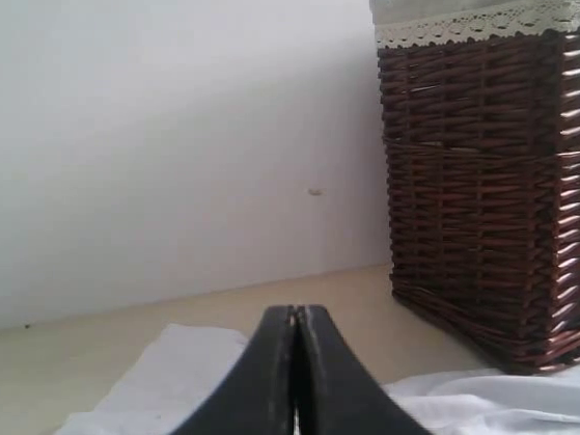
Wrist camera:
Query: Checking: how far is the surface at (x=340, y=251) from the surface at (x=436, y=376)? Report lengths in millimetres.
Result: roughly 259 mm
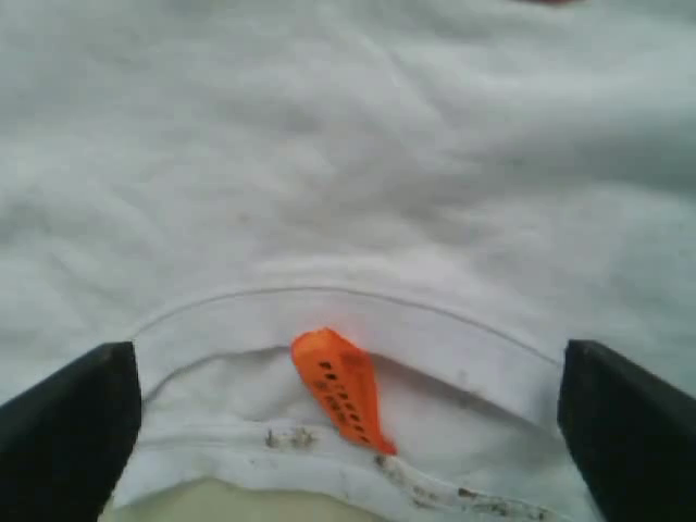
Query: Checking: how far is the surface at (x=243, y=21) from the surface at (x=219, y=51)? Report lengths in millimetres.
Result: roughly 10 mm
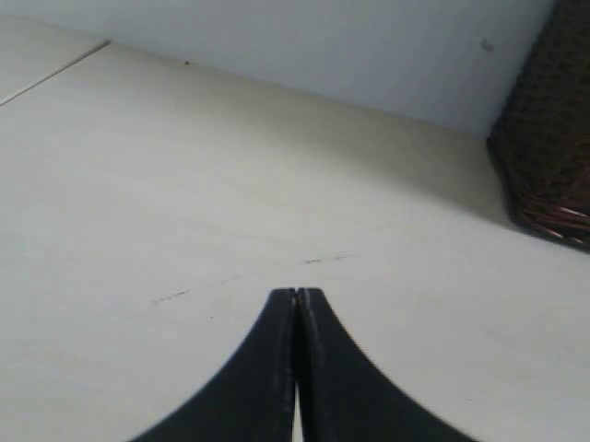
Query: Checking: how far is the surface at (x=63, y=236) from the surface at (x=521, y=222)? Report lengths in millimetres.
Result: roughly 426 mm
